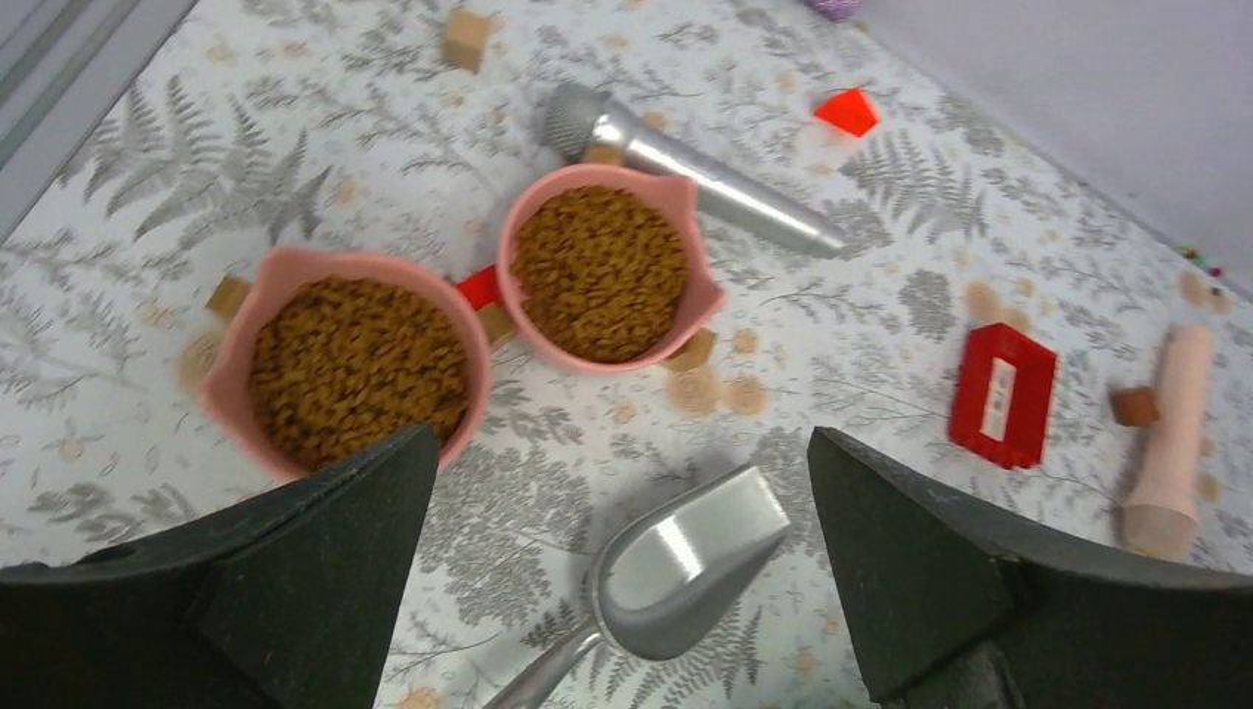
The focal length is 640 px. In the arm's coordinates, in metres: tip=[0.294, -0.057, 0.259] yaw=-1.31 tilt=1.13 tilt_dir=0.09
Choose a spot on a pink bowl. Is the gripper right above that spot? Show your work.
Pink bowl: at (293, 266)
Spot straight below the gripper: (481, 479)
Offset right in the picture ≈ -0.104 m
Offset up in the picture ≈ 0.098 m
Picture right, in the arm's axes = (cos(yaw), sin(yaw)) = (cos(-1.31), sin(-1.31)) = (0.258, -0.966)
Picture up, in the arm's axes = (-sin(yaw), cos(yaw)) = (0.966, 0.258)
Move = offset right × picture right + offset up × picture up = -0.104 × (0.258, -0.966) + 0.098 × (0.966, 0.258) = (0.068, 0.126) m
New position = tip + move = (0.294, -0.057) + (0.068, 0.126) = (0.362, 0.069) m
Length of the move = √(0.068² + 0.126²) = 0.143 m
Lined up (within 0.02 m)? 0.143 ≥ 0.02, so no
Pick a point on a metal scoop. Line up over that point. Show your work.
Metal scoop: at (680, 562)
Spot straight below the gripper: (481, 479)
Offset right in the picture ≈ 0.128 m
Offset up in the picture ≈ -0.050 m
Picture right, in the arm's axes = (cos(yaw), sin(yaw)) = (cos(-1.31), sin(-1.31)) = (0.258, -0.966)
Picture up, in the arm's axes = (-sin(yaw), cos(yaw)) = (0.966, 0.258)
Move = offset right × picture right + offset up × picture up = 0.128 × (0.258, -0.966) + (-0.050) × (0.966, 0.258) = (-0.015, -0.137) m
New position = tip + move = (0.294, -0.057) + (-0.015, -0.137) = (0.279, -0.194) m
Length of the move = √((-0.015)² + (-0.137)²) = 0.138 m
Already lined up (within 0.02 m)? 0.138 ≥ 0.02, so no
